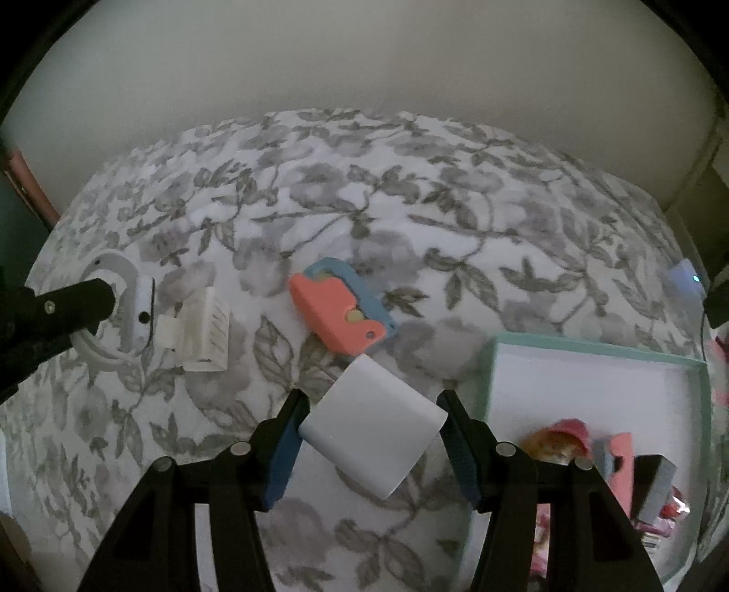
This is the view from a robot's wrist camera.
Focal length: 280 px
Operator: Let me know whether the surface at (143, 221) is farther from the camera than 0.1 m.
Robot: Yes
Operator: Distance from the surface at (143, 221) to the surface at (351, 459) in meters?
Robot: 0.367 m
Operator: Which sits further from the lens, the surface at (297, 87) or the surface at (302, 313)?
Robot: The surface at (297, 87)
